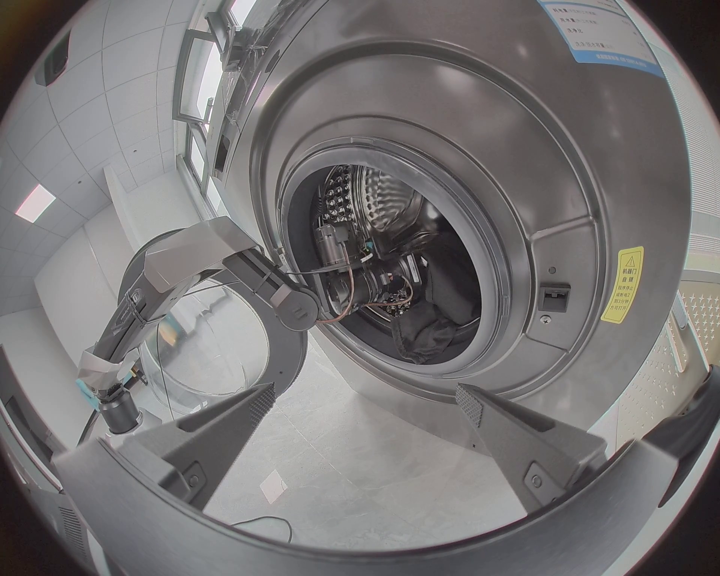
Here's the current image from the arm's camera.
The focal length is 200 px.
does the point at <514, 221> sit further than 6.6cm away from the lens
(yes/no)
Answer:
yes
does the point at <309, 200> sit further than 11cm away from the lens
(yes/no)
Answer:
yes
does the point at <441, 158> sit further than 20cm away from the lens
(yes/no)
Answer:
no
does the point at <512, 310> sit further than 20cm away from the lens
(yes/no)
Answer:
no
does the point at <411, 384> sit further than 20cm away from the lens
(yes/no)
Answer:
yes
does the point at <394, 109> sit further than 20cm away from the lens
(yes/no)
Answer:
no
